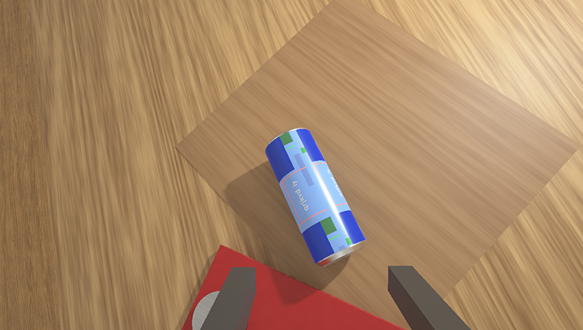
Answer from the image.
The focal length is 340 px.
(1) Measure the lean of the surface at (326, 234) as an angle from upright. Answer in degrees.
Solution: 80
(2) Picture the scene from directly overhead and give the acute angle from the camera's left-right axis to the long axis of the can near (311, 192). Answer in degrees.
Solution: 66
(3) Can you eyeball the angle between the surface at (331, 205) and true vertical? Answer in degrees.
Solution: 66
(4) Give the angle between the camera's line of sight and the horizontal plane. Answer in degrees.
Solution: 70
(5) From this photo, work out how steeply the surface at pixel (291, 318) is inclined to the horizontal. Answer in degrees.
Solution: 0
